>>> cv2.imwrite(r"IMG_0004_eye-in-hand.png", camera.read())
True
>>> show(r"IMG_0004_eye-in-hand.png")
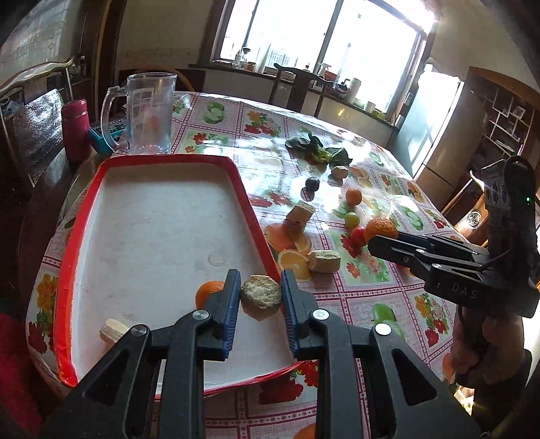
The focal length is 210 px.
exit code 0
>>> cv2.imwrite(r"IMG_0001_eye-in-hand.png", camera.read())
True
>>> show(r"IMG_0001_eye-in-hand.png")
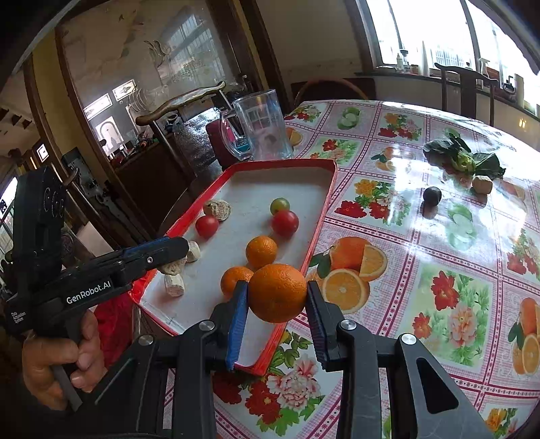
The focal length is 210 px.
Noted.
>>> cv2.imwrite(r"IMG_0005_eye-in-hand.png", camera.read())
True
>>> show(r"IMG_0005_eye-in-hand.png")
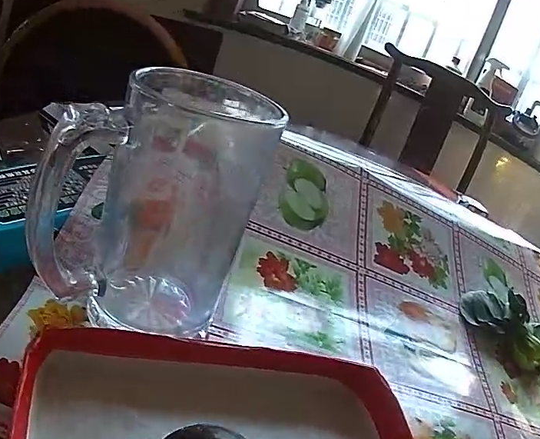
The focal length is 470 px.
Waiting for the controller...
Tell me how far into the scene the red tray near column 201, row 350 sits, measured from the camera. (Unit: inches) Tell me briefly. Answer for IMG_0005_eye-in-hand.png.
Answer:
It's roughly 9.6 inches from the lens.
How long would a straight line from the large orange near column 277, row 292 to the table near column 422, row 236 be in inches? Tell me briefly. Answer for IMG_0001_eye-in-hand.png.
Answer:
About 7.5 inches.
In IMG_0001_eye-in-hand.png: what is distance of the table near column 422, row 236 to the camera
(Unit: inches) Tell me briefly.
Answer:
7.7 inches, roughly.
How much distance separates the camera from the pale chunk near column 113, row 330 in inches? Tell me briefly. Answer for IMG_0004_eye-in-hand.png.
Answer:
It's roughly 4.4 inches from the lens.
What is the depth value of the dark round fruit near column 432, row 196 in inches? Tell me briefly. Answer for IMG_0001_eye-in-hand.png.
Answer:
Estimated at 8.2 inches.
